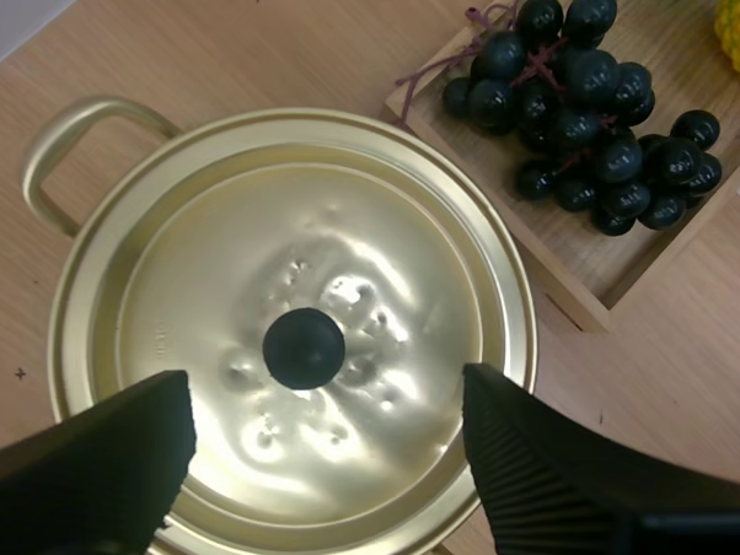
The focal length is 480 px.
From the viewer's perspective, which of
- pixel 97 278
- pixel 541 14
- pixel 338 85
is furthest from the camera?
pixel 338 85

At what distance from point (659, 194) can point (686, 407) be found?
4.96 inches

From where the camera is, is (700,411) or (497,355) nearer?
(497,355)

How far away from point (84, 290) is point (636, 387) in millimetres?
268

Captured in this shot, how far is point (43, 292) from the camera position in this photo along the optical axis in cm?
23.2

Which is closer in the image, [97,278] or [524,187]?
[97,278]

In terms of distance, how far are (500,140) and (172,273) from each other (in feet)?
0.578

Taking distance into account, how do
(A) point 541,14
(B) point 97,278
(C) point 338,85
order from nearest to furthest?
(B) point 97,278, (A) point 541,14, (C) point 338,85

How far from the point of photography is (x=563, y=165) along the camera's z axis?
0.233 meters

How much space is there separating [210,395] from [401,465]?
0.073 m

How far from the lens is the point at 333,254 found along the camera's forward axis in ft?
0.569

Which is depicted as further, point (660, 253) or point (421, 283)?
point (660, 253)

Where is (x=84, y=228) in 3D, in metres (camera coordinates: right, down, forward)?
(-0.095, -0.016, 0.161)

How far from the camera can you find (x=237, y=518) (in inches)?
6.56

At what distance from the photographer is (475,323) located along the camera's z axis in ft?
0.591

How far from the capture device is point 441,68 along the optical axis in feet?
0.770

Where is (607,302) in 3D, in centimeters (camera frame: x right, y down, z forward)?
(12.4, 1.3, 24.4)

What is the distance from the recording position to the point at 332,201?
17.9cm

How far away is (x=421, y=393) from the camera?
0.569 feet

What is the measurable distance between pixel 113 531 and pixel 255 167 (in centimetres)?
12.5

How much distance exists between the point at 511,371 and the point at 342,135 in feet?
0.355

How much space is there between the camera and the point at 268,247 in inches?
6.80

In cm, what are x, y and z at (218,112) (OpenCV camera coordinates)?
(-7.8, -8.5, 24.6)
